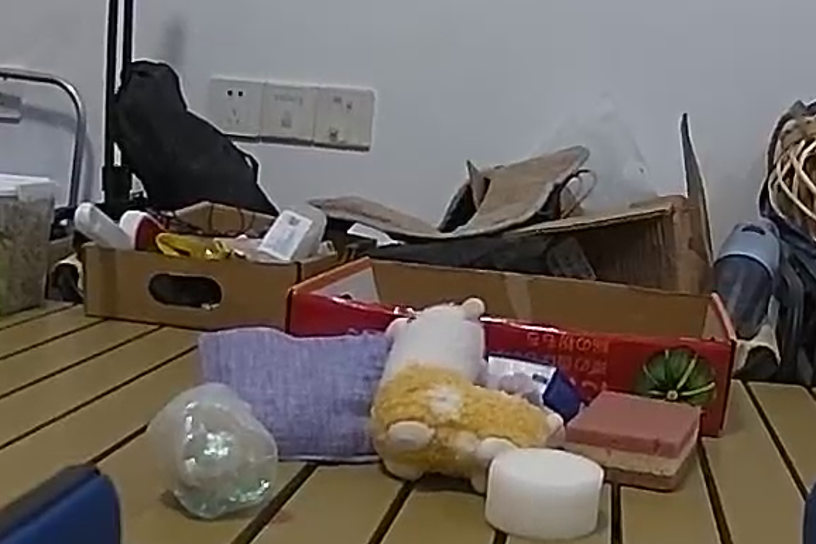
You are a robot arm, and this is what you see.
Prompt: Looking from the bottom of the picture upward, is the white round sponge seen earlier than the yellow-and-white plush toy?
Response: yes

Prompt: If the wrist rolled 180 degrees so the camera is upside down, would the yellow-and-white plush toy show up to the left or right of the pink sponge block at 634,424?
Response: right

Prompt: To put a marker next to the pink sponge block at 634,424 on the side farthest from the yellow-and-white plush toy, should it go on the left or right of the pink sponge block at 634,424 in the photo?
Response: right

